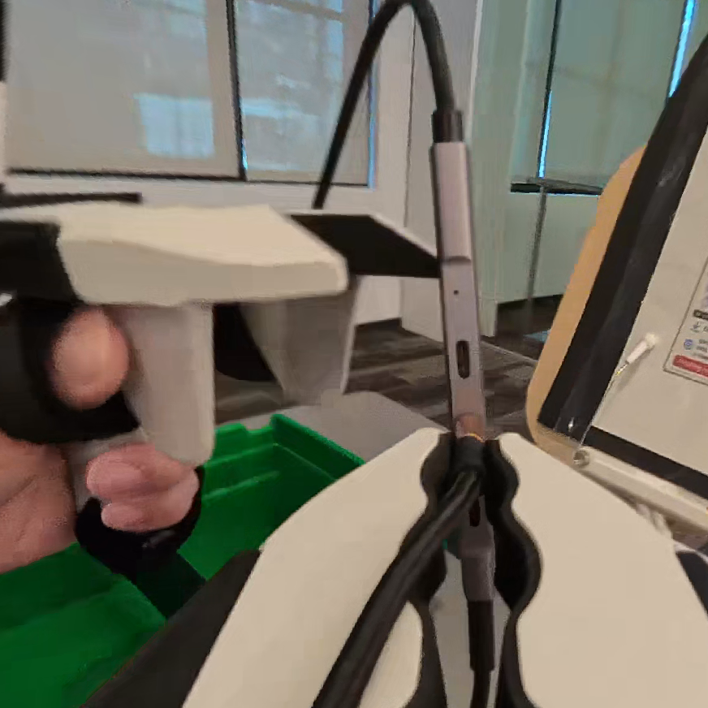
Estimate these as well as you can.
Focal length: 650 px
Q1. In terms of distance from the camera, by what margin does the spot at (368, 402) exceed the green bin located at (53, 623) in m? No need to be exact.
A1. 0.40

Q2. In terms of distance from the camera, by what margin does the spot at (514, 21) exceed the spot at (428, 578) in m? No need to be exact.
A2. 3.36

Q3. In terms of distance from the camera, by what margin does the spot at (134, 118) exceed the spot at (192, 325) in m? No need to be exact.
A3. 2.81

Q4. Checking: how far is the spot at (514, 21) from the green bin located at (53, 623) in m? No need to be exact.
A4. 3.61

